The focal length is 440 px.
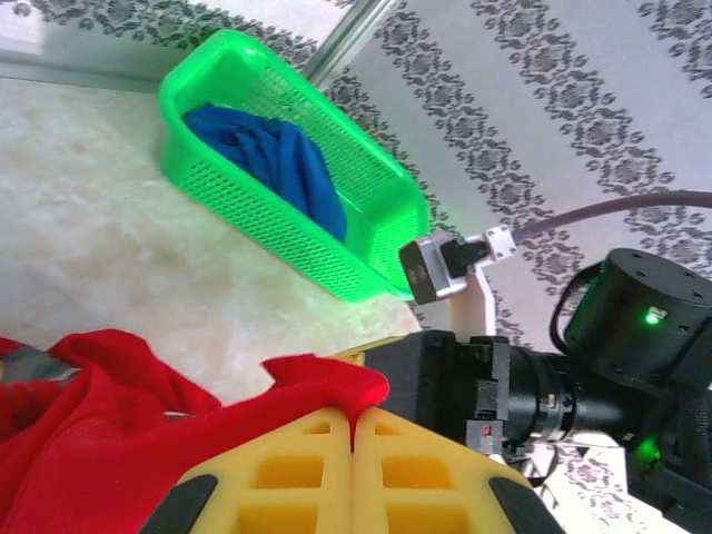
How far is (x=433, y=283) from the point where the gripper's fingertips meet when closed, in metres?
0.178

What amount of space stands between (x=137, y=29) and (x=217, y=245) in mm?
271

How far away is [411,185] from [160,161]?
364 mm

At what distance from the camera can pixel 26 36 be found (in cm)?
44.1

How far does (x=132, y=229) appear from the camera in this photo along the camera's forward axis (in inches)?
16.93

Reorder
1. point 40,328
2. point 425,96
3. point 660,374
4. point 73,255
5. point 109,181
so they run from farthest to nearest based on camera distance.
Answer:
point 425,96 > point 109,181 > point 73,255 > point 40,328 > point 660,374

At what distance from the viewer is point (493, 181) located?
64.1 cm

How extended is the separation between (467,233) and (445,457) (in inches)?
25.22

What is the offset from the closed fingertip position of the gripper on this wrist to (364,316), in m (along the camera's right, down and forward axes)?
(0.021, 0.028, 0.508)

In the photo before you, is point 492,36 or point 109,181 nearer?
point 109,181

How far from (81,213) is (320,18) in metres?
0.461

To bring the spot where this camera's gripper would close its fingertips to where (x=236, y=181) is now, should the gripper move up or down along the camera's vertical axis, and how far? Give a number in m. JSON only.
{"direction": "up", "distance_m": 0.121}

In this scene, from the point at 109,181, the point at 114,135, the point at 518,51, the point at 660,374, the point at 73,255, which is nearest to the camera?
the point at 660,374

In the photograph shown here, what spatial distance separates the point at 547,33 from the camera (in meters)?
0.558

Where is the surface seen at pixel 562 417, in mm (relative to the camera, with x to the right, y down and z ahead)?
(123, 85, 251)

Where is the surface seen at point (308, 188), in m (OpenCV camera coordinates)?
(-0.048, -0.099, 0.529)

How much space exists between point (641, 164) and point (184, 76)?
21.28 inches

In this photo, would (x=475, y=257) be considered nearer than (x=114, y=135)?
Yes

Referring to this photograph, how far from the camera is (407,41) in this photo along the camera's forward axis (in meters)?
0.665

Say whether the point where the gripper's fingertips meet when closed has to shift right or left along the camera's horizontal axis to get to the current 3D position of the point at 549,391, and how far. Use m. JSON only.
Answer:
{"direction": "right", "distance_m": 0.113}

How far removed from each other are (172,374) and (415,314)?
473 mm

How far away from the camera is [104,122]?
0.469 metres

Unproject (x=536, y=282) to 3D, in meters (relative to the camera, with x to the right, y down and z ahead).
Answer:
(0.275, 0.017, 0.637)

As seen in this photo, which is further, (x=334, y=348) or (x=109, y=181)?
(x=334, y=348)

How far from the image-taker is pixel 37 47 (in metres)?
0.455

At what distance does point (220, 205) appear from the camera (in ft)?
1.583

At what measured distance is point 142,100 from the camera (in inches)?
20.58
